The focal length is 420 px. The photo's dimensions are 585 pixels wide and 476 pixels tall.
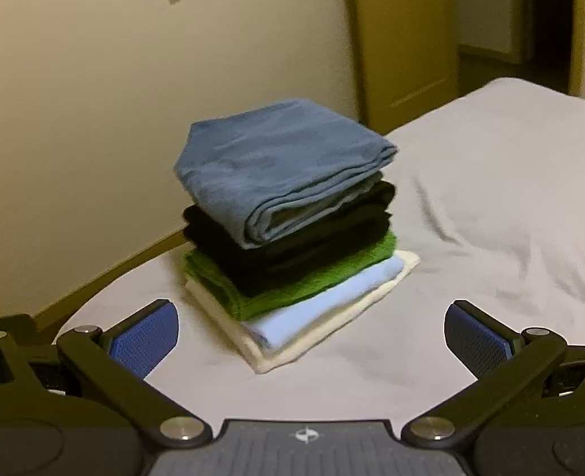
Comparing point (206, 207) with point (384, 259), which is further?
point (384, 259)

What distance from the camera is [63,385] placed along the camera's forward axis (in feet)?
0.28

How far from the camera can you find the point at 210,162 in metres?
0.59

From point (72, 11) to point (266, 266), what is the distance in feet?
3.83

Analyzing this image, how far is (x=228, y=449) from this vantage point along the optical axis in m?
0.06

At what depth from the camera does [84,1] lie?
1.10 m

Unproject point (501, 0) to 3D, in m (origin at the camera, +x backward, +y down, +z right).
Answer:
(-2.613, -1.795, 1.580)

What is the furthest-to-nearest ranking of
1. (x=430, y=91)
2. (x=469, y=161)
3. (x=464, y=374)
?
(x=430, y=91), (x=469, y=161), (x=464, y=374)

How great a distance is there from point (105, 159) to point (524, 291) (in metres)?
1.35

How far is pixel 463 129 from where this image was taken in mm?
972

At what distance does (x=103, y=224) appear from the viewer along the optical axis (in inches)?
58.93

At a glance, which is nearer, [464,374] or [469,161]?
[464,374]

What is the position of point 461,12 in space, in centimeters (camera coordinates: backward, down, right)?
(-292.7, -181.0, 135.5)

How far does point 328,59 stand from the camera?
1.81 m

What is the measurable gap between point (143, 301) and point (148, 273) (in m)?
0.07

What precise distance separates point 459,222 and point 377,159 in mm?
276

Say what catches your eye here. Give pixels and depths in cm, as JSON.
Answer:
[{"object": "bed", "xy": [566, 210], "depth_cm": 68.5}]

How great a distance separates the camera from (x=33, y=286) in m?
1.39
